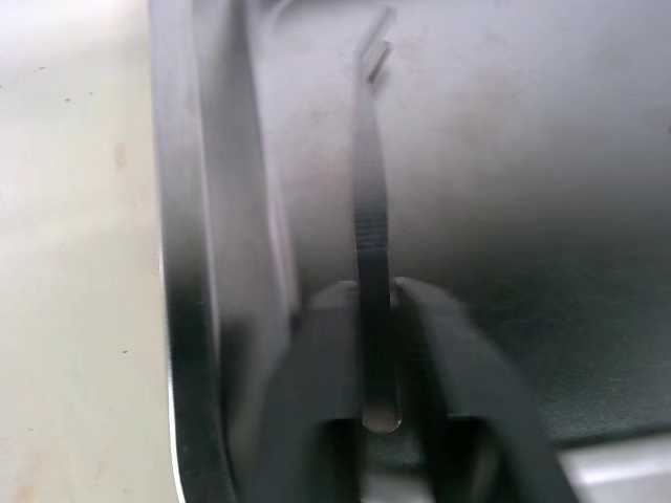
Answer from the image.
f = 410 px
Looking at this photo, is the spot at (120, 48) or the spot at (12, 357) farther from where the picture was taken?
The spot at (120, 48) lies farther out.

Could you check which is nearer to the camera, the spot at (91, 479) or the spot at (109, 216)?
Going with the spot at (91, 479).

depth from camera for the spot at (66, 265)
I'd say 12.8 centimeters.

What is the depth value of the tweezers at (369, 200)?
It's roughly 11.6 centimeters from the lens.

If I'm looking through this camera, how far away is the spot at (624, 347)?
Approximately 9.9 centimeters.

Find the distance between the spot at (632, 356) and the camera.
About 9.8 centimeters from the camera.

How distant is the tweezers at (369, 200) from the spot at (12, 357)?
Estimated: 11.6 centimeters.

